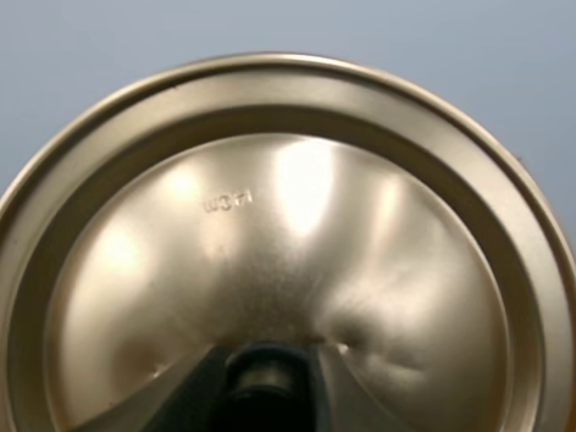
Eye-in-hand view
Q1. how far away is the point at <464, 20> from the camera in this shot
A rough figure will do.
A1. 40 cm

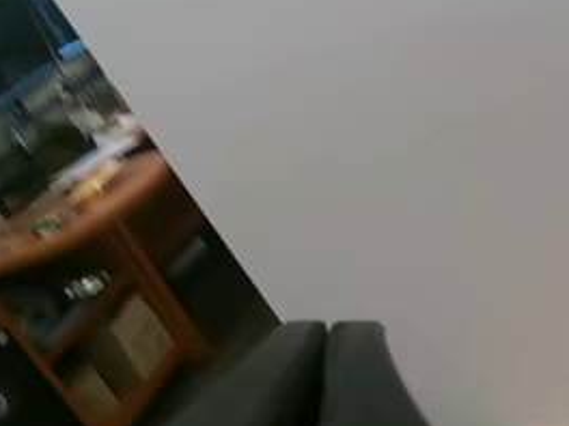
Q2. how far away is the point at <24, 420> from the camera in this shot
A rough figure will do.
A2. 197 cm

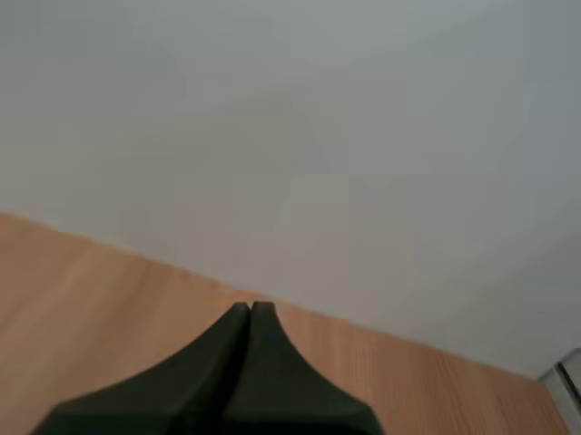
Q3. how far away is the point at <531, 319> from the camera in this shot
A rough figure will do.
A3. 45 cm

